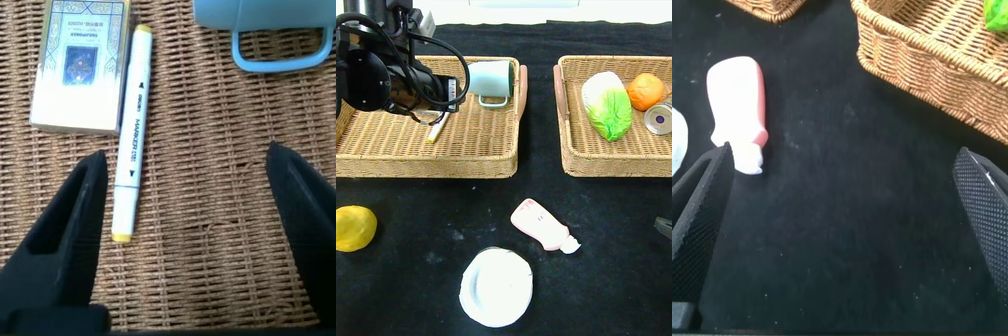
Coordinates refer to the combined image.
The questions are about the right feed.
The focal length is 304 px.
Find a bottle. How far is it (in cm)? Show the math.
Location: (738, 106)
Endpoints: (714, 118), (764, 113)
Span in the image = √((764 - 714)² + (118 - 113)²) = 50 px
Physical span ≈ 4.8 cm
Distance from the camera = focal length × physical span / span in the image = 304 × 4.8 / 50 = 29.2 cm
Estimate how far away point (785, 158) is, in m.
0.279
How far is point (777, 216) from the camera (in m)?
0.260
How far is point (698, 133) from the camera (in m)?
0.307
